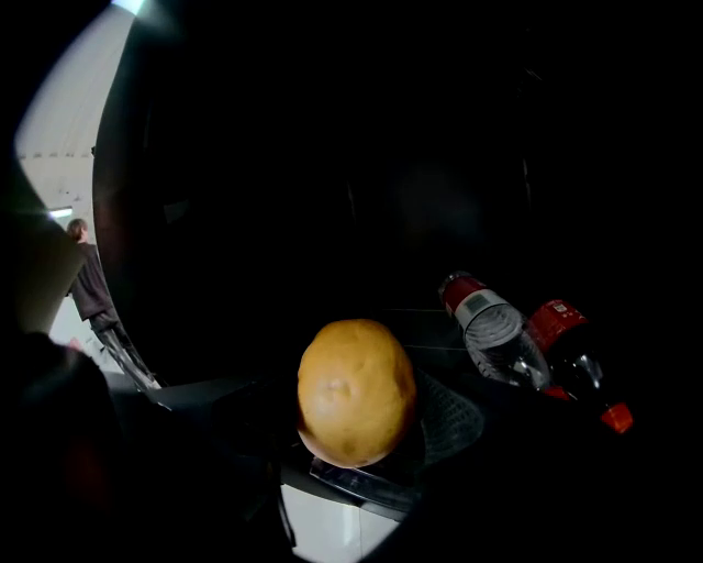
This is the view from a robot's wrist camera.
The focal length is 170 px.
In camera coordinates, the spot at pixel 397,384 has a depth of 7.0 centimeters.
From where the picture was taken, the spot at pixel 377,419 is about 6.3 centimeters away.
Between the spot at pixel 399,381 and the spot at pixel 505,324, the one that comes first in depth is the spot at pixel 399,381.
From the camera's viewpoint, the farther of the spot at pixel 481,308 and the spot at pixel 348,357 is the spot at pixel 481,308.
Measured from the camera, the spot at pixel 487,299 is 14.8 centimeters away.
